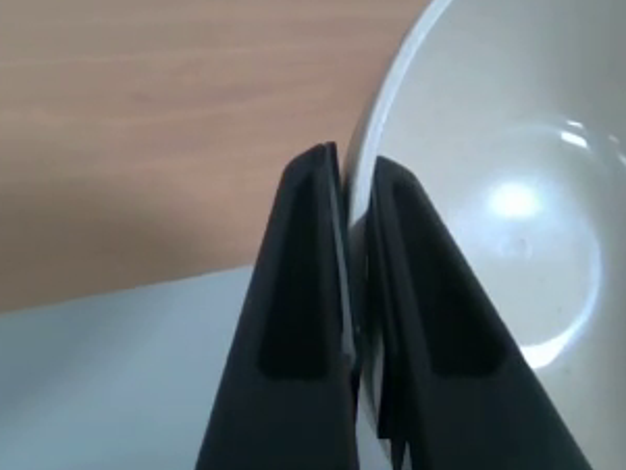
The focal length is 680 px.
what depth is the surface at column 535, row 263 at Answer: 17.8 cm
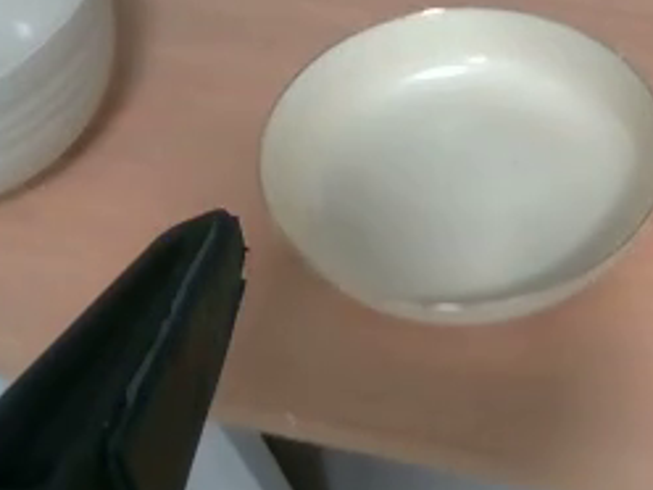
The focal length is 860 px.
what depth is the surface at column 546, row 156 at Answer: 31.9 cm
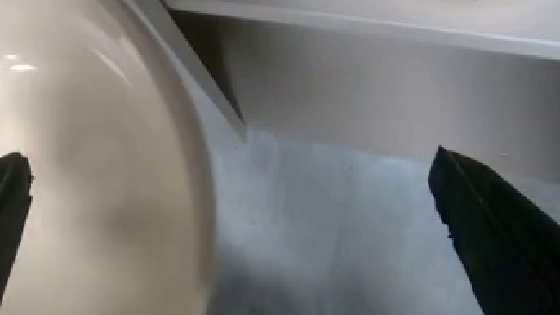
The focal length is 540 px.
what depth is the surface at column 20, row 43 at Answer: 13.7 cm
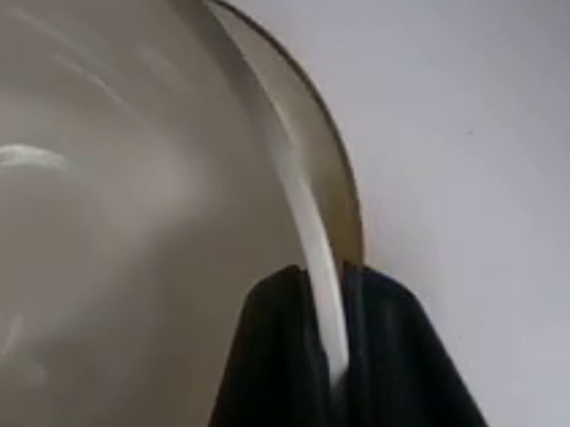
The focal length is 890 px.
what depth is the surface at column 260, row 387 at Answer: 9.6 cm
